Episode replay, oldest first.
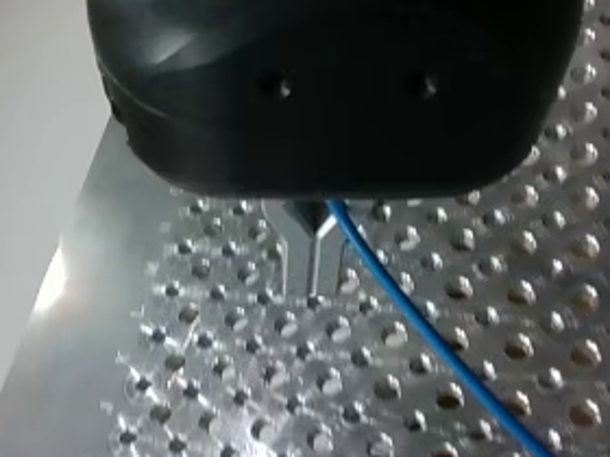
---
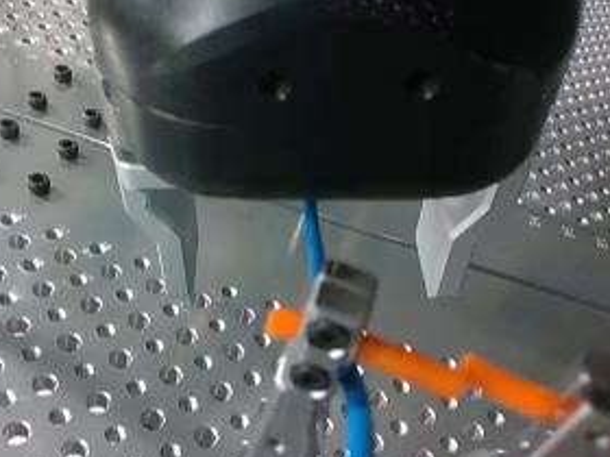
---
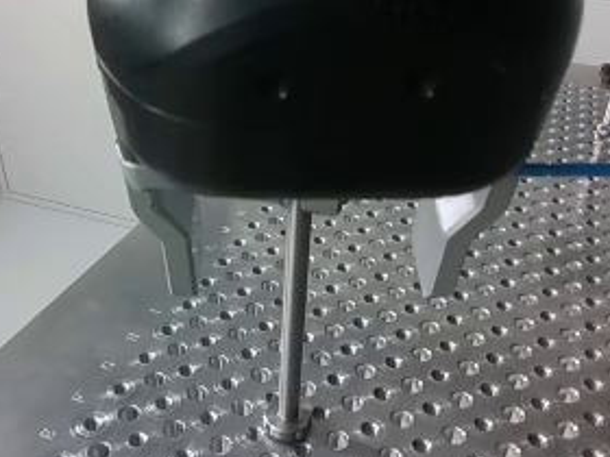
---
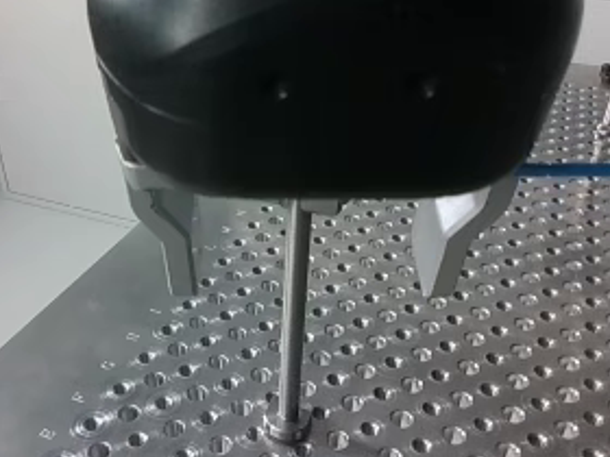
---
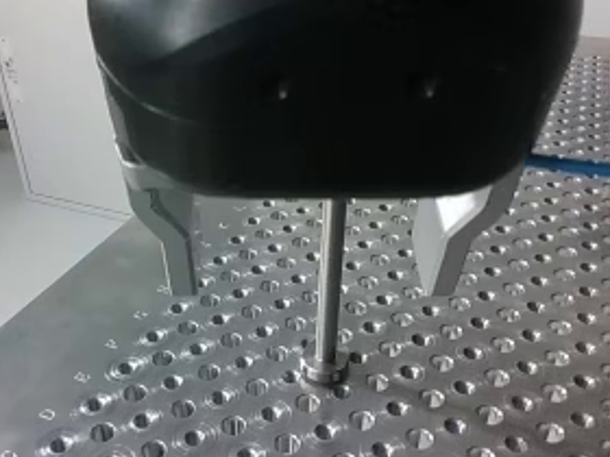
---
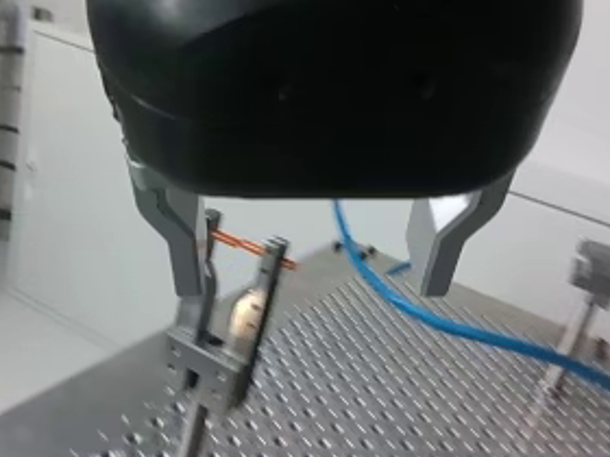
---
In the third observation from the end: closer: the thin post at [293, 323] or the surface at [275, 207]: the thin post at [293, 323]
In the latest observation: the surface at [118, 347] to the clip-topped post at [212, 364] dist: 1.488 metres
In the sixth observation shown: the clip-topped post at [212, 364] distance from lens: 0.218 metres
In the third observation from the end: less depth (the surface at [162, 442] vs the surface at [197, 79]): the surface at [197, 79]
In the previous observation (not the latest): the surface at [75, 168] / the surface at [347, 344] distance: 1.480 metres
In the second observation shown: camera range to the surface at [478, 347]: 0.303 metres
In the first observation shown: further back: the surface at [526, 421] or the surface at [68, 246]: the surface at [68, 246]
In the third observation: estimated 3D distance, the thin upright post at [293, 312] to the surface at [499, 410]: 0.107 metres
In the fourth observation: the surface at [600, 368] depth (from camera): 0.299 metres
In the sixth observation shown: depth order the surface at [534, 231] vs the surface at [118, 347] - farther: the surface at [118, 347]
